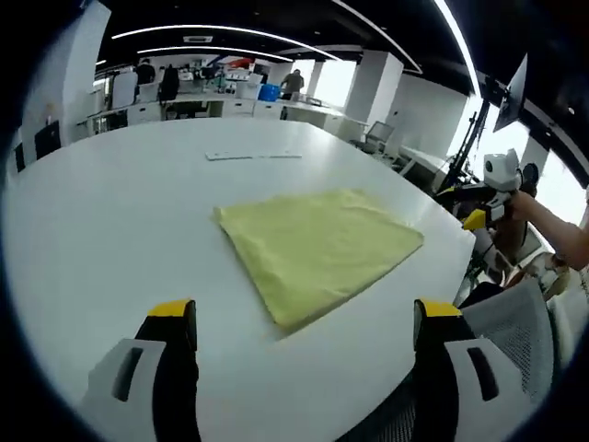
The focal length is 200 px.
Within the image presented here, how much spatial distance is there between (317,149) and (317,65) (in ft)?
22.781

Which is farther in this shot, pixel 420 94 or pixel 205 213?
pixel 420 94

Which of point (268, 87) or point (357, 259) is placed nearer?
point (357, 259)

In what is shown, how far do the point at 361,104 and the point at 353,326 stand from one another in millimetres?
4881

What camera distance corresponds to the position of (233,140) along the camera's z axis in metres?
0.599

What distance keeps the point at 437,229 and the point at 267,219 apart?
1.536 feet

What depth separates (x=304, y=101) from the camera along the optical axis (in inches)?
159.92

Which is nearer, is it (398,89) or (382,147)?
(382,147)

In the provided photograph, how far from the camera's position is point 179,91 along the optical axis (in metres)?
2.402

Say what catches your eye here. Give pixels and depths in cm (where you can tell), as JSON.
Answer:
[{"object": "yellow cloth", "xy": [317, 249], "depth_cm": 29.1}, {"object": "big white table", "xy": [111, 212]}, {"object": "grey mesh chair", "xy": [515, 323]}, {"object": "thin pale strip", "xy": [253, 156], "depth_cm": 51.7}]

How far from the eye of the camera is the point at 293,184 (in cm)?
43.7

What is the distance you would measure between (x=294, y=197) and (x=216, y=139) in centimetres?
41.0

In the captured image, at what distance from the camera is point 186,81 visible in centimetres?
239.1

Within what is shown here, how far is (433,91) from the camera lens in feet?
10.883

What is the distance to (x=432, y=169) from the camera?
176.6 cm

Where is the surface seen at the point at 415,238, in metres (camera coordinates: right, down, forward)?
(0.253, 0.044, 0.386)

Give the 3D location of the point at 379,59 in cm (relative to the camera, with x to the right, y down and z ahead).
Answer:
(179.3, -374.3, 314.6)

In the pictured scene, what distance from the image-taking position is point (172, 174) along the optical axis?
35.4 centimetres
